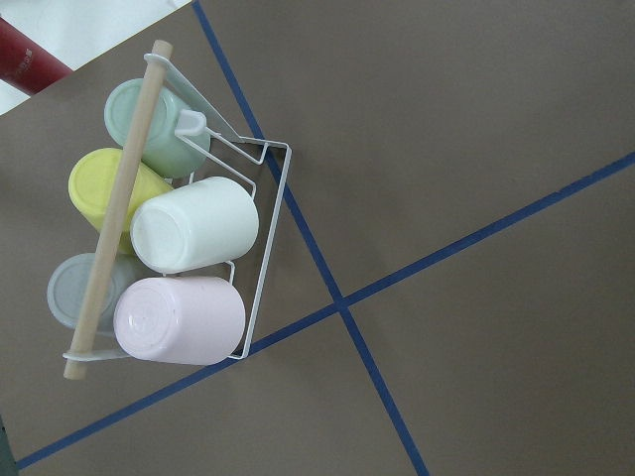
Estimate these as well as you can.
Estimate the distance from the camera to the spot at pixel <245, 459>. Use inches. No need to be exact. Answer in a sentence.
I'd estimate 18 inches.
Need depth of the spot at pixel <238, 207> from the camera. Use inches. No need to be exact. Tell me briefly.
Somewhere near 15 inches.
So how far away from us is the spot at pixel <501, 248> in this picture? Use inches. No need to be exact. Answer in a sentence.
I'd estimate 17 inches.
What is the true 3D distance from the spot at pixel <214, 433> to the spot at pixel <283, 234>? Use inches. No need to be exact. Answer in a sentence.
I'd say 8 inches.
Report the depth value at the spot at pixel <283, 234>. Use inches. No need to be exact. Answer in a sentence.
That's 19 inches.
distance camera the spot at pixel <550, 236>
Use inches. No need to be exact. Tell me briefly.
About 17 inches.
